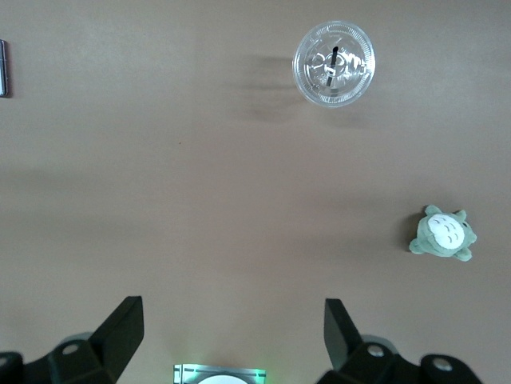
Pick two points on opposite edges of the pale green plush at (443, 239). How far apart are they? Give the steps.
Real size ~ 7.6 cm
Opposite edges: (440, 256), (448, 213)
Apparent size = sqrt((448 - 440)**2 + (256 - 213)**2) = 44 px
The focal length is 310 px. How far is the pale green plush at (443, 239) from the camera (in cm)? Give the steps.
Depth = focal length * real size / apparent size = 310 * 7.6 / 44 = 53.5 cm
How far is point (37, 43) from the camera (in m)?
0.491
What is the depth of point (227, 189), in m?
0.556
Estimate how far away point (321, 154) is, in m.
0.541
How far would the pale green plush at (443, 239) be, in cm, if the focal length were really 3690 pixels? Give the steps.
Depth = focal length * real size / apparent size = 3690 * 7.6 / 44 = 637.4 cm
